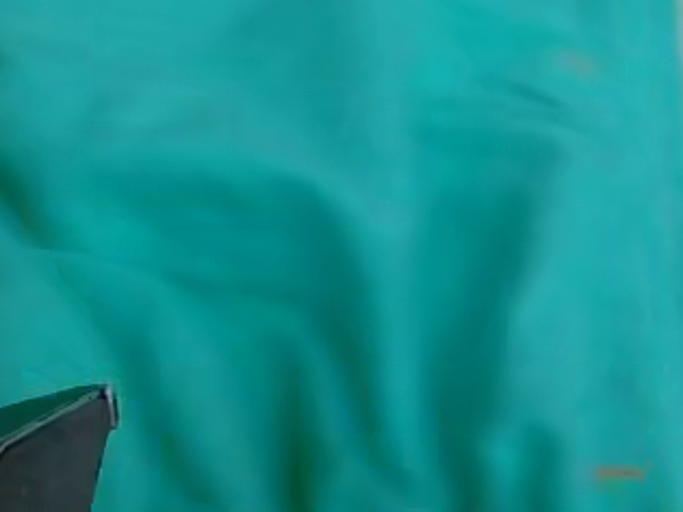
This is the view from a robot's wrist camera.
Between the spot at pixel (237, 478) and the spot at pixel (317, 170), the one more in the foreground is the spot at pixel (237, 478).
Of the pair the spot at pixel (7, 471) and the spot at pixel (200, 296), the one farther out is the spot at pixel (200, 296).
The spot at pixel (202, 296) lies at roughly 176 mm from the camera.
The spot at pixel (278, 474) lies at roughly 162 mm from the camera.
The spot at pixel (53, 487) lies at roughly 86 mm from the camera.
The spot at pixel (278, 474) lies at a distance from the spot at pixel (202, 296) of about 40 mm.
